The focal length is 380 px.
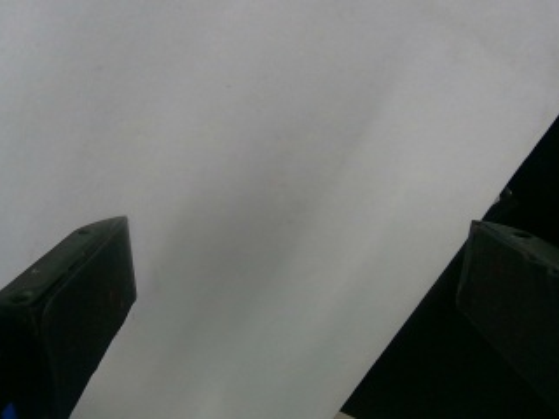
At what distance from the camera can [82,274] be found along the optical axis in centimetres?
6.8

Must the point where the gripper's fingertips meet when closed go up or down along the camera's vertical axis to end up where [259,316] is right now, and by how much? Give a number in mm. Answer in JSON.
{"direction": "down", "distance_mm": 50}

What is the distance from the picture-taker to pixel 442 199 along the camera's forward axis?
20.8cm

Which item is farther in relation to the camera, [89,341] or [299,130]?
[299,130]

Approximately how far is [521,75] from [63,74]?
0.217 m

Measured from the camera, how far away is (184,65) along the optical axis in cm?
16.1

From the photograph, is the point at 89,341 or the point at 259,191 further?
the point at 259,191

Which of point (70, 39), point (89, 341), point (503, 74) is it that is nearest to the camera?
point (89, 341)

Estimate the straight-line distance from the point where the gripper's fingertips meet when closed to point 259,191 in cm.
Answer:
7.4

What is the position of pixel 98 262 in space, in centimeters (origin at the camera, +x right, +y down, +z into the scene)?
(-3.7, 1.1, 7.5)

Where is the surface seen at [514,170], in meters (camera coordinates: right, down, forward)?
(0.128, -0.021, 0.214)

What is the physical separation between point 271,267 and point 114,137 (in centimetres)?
9.9

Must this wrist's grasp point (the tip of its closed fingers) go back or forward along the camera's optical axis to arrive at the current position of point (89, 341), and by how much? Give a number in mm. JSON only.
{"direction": "back", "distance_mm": 42}

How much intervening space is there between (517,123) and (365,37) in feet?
0.317

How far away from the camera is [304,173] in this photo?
187 millimetres

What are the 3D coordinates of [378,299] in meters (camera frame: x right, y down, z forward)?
(0.055, 0.051, 0.217)

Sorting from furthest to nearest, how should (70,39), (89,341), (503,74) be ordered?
(503,74) → (70,39) → (89,341)

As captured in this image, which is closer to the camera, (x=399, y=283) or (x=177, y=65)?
(x=177, y=65)

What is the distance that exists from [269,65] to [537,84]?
0.141 meters

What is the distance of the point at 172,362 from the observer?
0.653 feet

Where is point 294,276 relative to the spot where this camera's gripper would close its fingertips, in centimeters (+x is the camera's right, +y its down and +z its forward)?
(0.5, 2.8, 8.7)

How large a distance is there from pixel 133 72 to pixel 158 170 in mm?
43

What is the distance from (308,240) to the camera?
19.8cm

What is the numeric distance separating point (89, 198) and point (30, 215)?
0.027m

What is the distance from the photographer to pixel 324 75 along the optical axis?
0.176m

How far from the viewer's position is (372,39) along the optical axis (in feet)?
0.581

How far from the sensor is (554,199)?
1.134 feet
